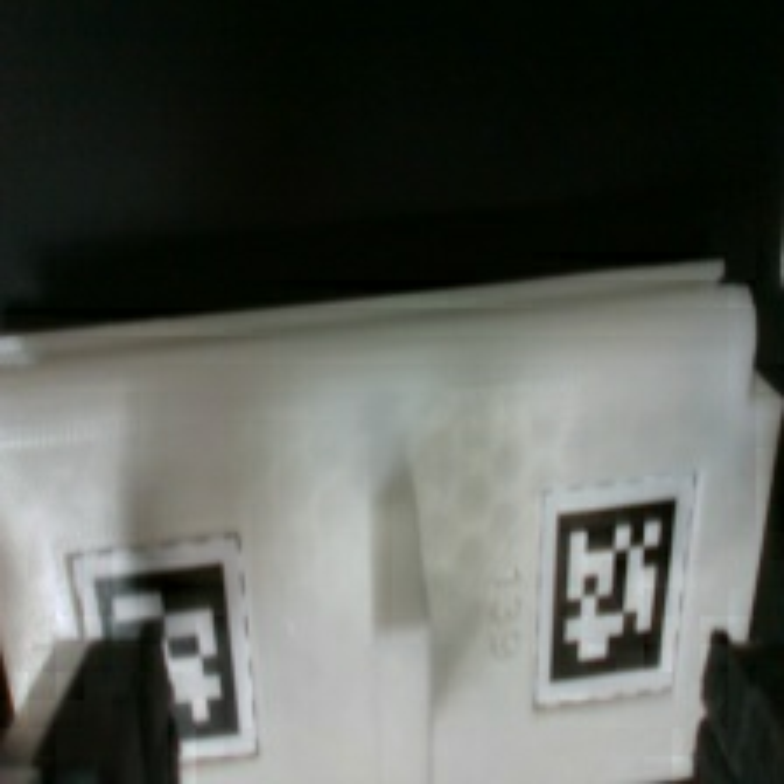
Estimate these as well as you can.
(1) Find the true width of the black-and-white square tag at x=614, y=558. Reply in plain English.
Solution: 2.3 cm wide.
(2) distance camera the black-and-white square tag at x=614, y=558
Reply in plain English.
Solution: 9.1 cm from the camera.
